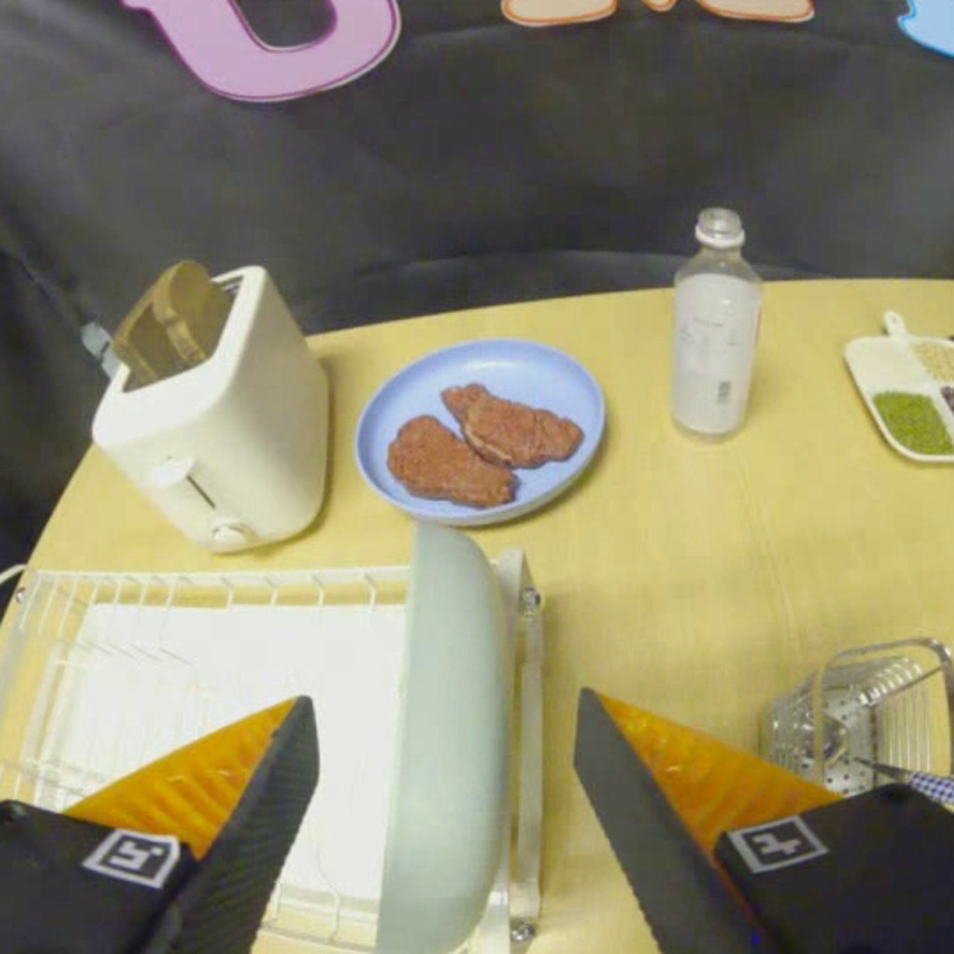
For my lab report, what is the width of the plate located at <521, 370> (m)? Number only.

0.206

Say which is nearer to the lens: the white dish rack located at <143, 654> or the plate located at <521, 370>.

white dish rack

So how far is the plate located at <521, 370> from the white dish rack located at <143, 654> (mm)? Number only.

432

